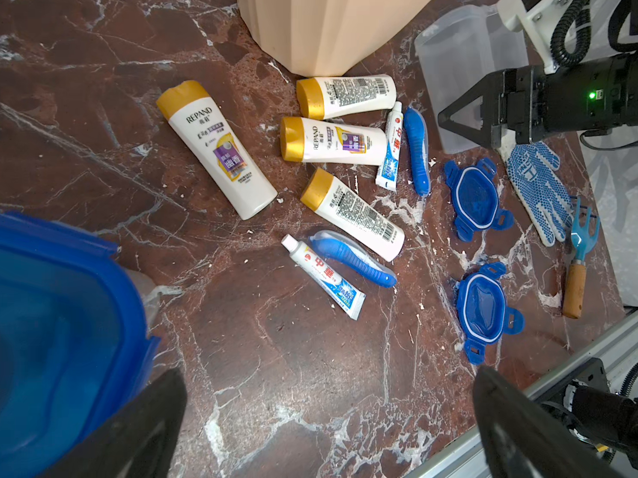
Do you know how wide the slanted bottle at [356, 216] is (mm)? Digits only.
36
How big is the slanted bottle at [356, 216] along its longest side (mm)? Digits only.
119
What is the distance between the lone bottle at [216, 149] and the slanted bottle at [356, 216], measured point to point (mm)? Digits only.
143
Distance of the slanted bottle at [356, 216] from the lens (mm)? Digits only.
294
